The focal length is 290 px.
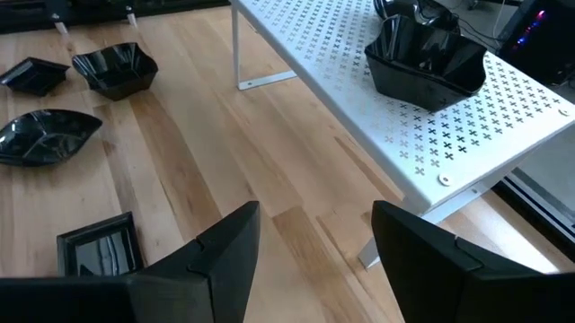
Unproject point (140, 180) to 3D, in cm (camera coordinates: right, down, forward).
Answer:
(-16.9, 2.1, 32.3)

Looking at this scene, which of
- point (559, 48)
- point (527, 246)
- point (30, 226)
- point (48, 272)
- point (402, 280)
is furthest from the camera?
point (559, 48)

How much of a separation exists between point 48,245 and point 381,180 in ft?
1.17

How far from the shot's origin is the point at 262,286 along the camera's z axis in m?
0.27

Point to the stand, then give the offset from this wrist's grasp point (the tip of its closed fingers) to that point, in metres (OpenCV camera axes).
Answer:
[422, 135], offset (0.089, -0.039, 0.112)

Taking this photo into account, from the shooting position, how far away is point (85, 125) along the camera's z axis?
33.6cm

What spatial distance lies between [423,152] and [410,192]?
36mm

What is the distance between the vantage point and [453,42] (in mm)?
251

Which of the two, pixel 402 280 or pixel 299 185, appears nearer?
pixel 402 280

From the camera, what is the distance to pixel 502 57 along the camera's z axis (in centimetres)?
247.1

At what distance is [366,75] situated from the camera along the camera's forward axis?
0.26 metres

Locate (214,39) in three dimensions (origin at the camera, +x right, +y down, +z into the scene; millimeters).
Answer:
(-140, -220, 519)

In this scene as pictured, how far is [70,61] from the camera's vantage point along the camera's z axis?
433 millimetres

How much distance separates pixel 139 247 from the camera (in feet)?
0.91

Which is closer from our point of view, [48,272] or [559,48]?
[48,272]

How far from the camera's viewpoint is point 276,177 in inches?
13.72

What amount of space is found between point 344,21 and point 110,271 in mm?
344

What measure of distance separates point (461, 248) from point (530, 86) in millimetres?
308
